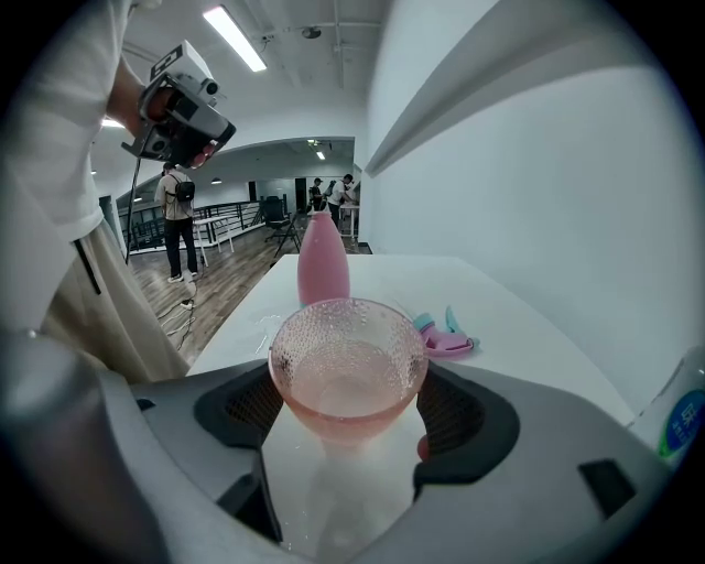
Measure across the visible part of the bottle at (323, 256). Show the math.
Physical size ≈ 6.5 cm
Opposite edges: (299, 259), (345, 255)
Size in the image = √((345 − 299)² + (259 − 255)²) = 46 px
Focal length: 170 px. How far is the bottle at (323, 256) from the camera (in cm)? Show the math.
Distance from the camera = focal length × physical size / size in the image = 170 × 6.5 / 46 = 24.0 cm
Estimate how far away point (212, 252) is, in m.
3.183
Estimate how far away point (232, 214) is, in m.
4.029
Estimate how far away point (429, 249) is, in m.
0.893
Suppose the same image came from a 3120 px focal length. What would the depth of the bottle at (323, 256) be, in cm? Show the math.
Distance from the camera = focal length × physical size / size in the image = 3120 × 6.5 / 46 = 440.9 cm
